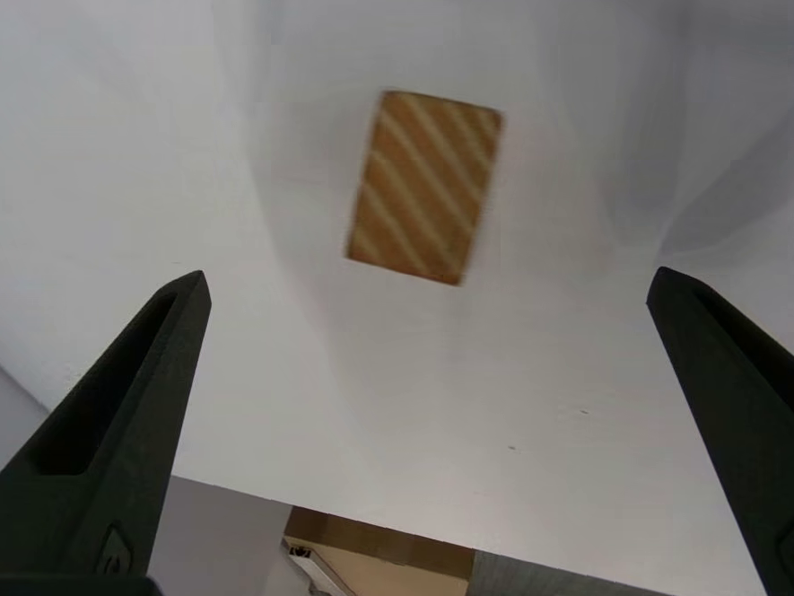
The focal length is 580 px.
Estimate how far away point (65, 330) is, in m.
0.245
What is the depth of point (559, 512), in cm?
26.2
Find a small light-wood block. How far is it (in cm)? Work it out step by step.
Location: (435, 134)
Endpoints: (403, 272), (444, 99)
Span in pixels = sqrt((444 - 403)^2 + (272 - 99)^2) = 178 px
Physical span: about 3.5 cm
Depth = focal length * physical span / span in pixels = 580 * 3.5 / 178 = 11.4 cm
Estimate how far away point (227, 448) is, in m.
0.307
